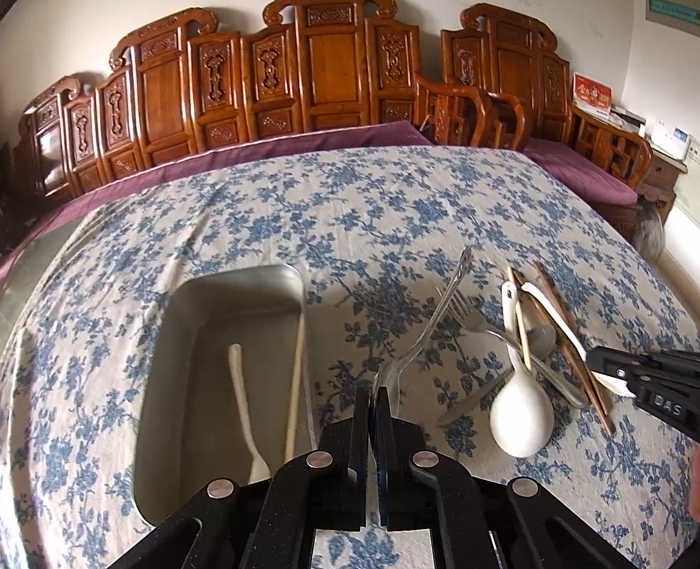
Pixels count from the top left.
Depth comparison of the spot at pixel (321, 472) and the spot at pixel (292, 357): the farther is the spot at pixel (292, 357).
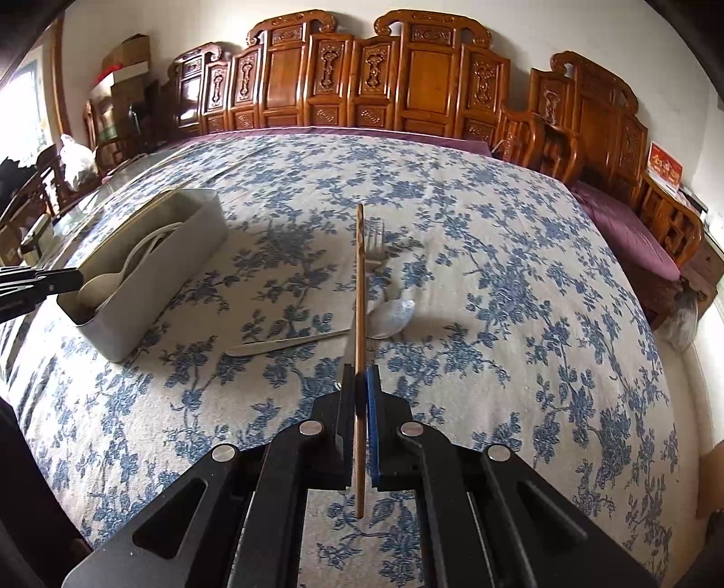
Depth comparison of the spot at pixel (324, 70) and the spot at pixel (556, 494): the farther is the spot at pixel (324, 70).
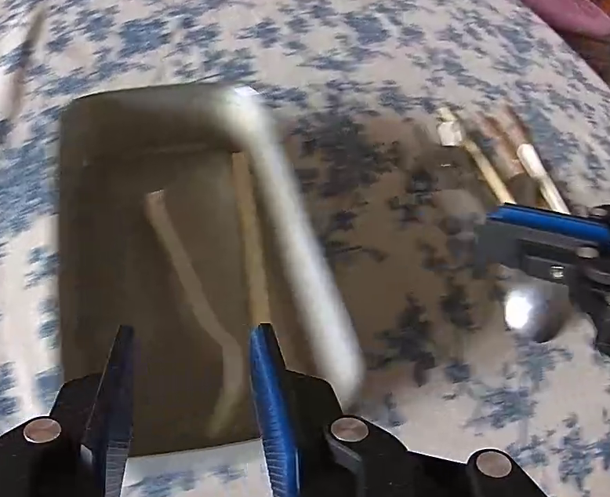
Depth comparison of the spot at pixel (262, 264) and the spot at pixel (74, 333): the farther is the spot at pixel (262, 264).
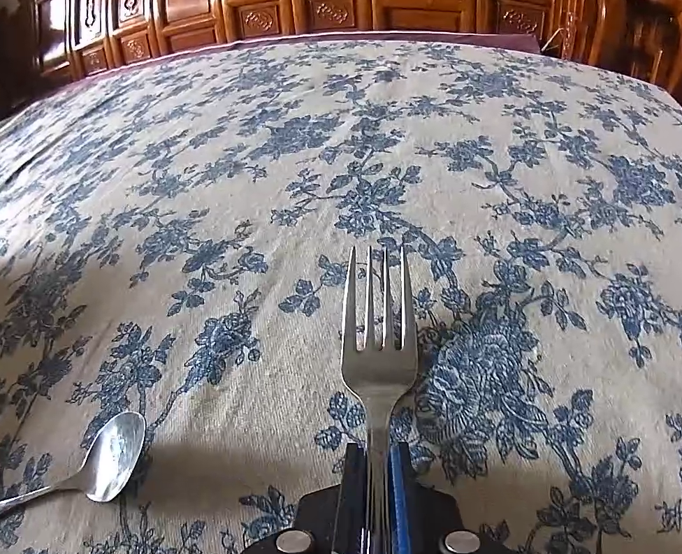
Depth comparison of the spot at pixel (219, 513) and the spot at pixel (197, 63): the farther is the spot at pixel (197, 63).
